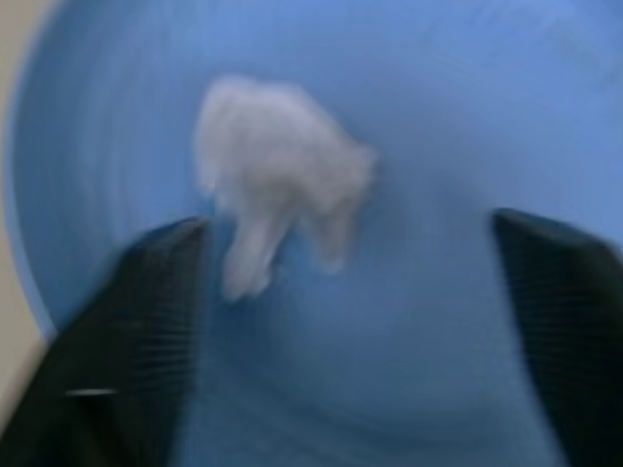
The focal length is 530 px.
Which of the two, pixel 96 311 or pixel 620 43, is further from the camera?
pixel 620 43

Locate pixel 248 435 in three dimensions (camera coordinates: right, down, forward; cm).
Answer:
(-1.3, 4.2, 11.0)

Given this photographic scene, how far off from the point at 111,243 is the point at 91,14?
0.237ft

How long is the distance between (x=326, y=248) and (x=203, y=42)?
2.93 inches

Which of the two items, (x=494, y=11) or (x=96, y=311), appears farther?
(x=494, y=11)

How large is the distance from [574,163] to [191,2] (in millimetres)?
128

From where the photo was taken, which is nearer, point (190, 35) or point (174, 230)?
point (174, 230)

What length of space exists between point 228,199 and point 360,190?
35 mm

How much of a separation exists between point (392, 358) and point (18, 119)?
11.6 centimetres

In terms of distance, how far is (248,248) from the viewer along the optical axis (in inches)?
5.08

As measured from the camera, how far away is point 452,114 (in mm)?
165

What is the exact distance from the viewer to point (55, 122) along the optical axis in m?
0.137

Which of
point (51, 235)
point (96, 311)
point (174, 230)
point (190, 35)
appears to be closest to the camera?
point (96, 311)

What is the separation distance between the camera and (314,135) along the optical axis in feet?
0.466

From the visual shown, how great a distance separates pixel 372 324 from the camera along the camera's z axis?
0.126 m

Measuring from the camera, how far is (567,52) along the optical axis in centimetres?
18.0

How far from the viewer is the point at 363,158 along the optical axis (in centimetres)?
14.8

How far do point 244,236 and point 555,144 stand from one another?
10.4cm

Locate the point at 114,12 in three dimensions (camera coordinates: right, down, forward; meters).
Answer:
(-0.058, -0.065, 0.150)

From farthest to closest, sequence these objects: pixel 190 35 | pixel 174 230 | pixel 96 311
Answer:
pixel 190 35 > pixel 174 230 > pixel 96 311

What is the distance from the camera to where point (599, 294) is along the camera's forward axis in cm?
7.2

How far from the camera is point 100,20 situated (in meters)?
0.149

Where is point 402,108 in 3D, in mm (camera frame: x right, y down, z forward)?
(28, -39, 163)
